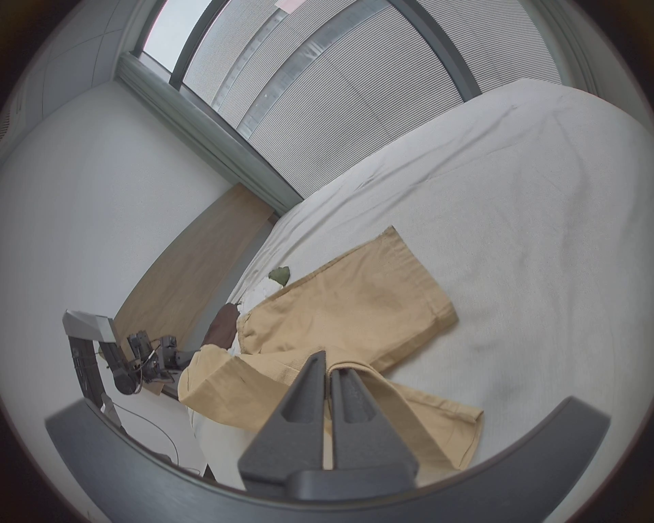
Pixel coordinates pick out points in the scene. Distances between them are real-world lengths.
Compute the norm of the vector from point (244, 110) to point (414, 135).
117.5 cm
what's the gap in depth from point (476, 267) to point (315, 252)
35.8 cm
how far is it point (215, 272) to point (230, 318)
54.3 cm
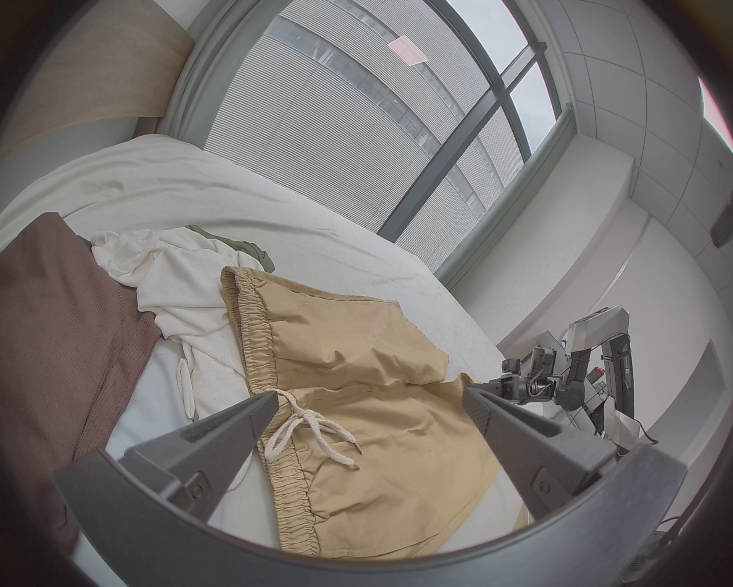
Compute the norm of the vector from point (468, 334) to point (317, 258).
74.7 cm
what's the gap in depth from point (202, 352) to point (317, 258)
36.0 cm
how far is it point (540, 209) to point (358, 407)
244.3 cm
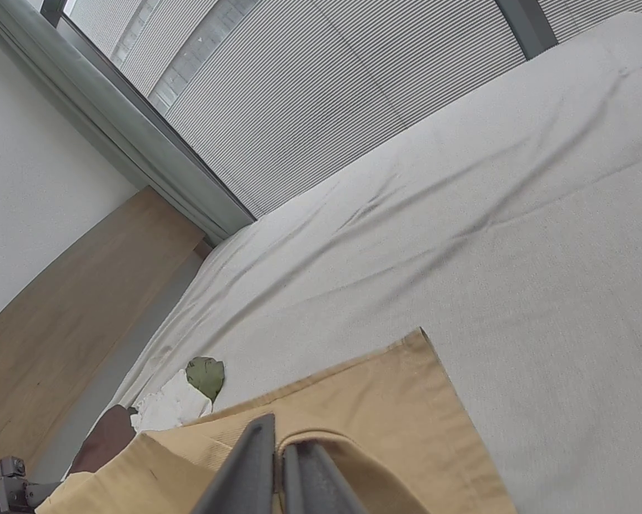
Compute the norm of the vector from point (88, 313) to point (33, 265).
29.3 cm
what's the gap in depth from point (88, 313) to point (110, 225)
19.6 cm
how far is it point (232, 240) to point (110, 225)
54.2 cm
